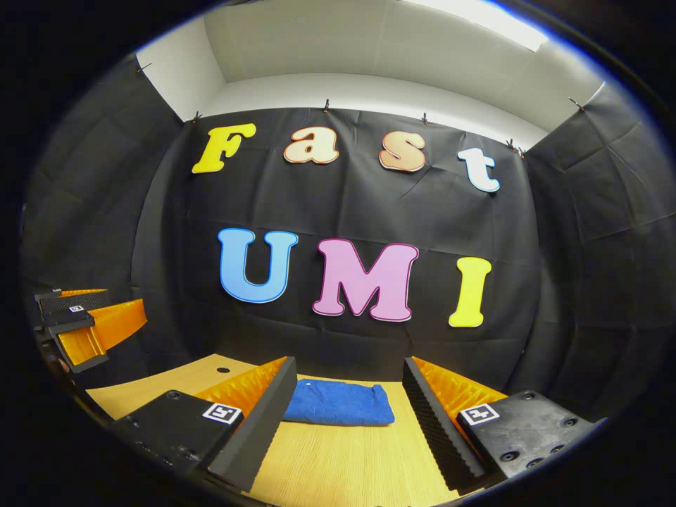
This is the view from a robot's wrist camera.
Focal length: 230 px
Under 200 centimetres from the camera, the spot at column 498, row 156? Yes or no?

yes

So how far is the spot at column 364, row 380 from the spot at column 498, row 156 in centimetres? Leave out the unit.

146.2

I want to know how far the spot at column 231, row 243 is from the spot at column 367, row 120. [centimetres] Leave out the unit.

94.6

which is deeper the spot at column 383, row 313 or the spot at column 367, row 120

spot at column 367, row 120

